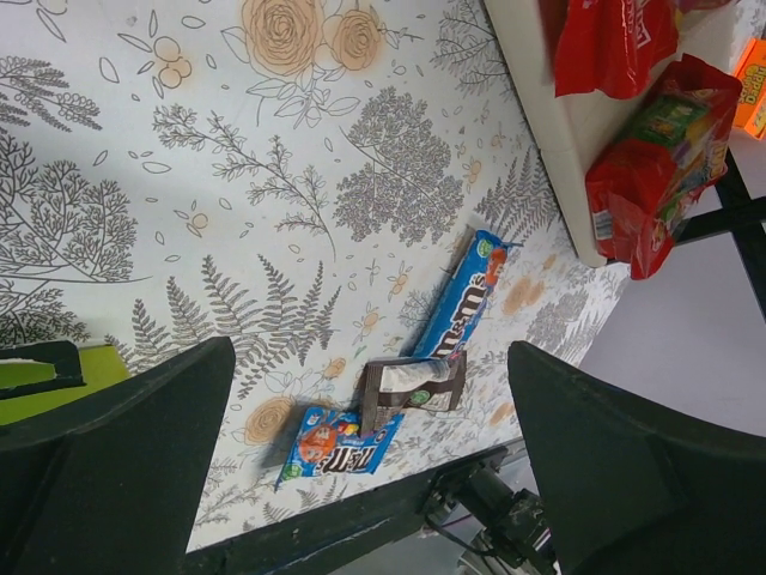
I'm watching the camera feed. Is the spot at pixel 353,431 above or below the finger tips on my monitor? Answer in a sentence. The spot at pixel 353,431 appears below the finger tips in the camera image.
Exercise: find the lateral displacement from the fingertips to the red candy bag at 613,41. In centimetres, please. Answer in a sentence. The left/right gap between the gripper fingers and the red candy bag at 613,41 measures 13.0cm to the right.
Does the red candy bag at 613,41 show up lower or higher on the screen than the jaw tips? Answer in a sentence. In the image, the red candy bag at 613,41 appears higher than the jaw tips.
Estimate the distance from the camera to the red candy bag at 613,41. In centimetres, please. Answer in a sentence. In camera coordinates, the red candy bag at 613,41 has a depth of 25.2cm.
